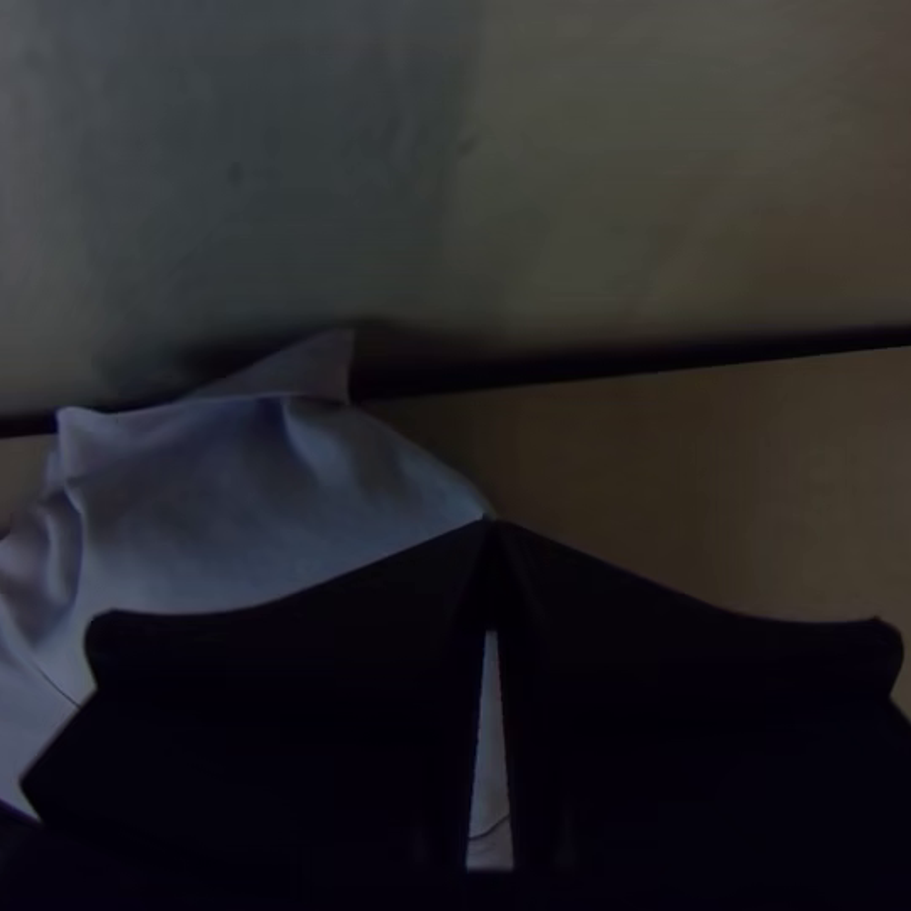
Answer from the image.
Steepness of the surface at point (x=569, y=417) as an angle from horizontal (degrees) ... 0°
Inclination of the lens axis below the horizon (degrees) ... 73°
